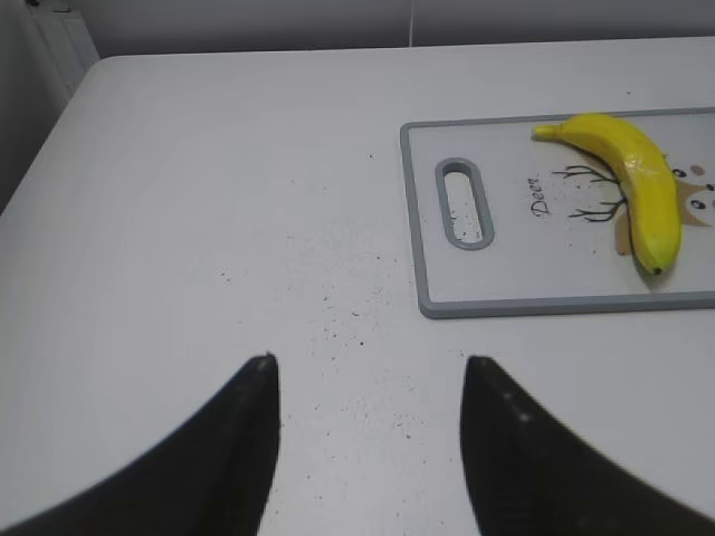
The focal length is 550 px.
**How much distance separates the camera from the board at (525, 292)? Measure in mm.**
416

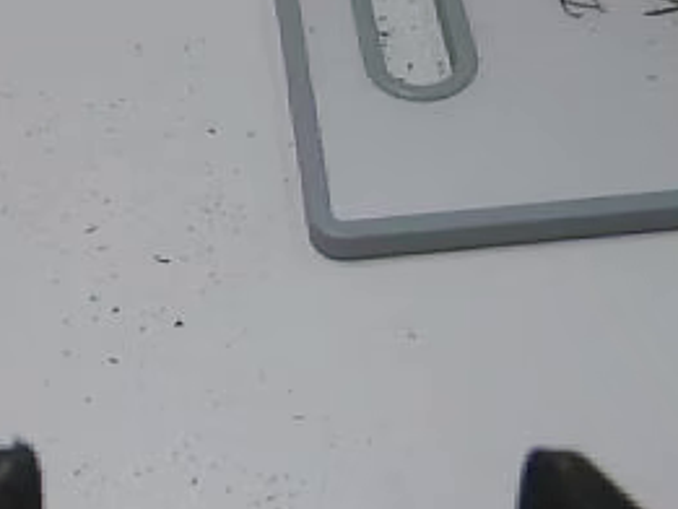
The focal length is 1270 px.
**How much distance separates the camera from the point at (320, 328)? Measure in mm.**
396

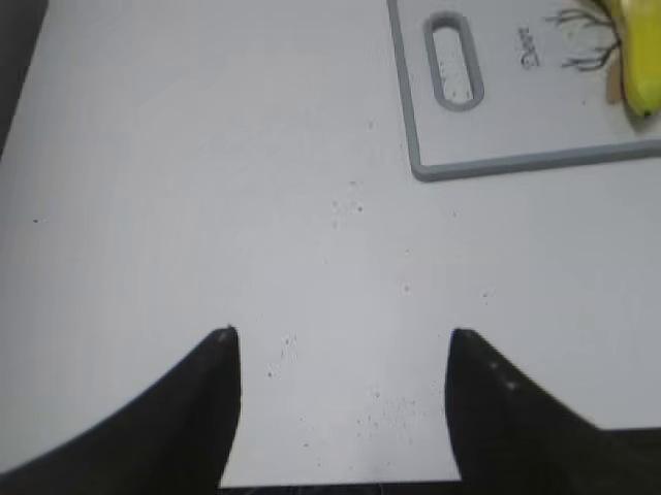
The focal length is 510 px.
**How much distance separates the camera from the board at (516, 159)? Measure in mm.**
394

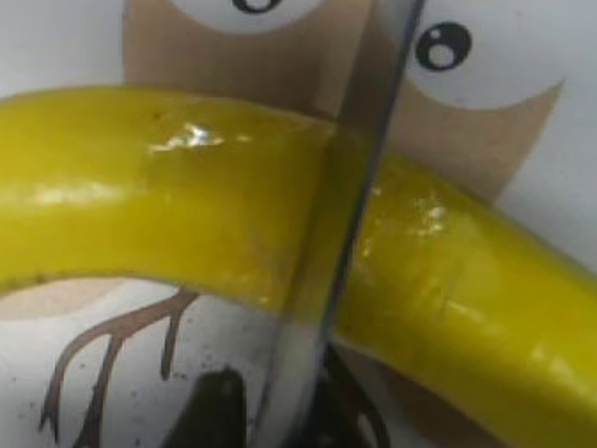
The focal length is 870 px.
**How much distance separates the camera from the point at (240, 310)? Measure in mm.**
166

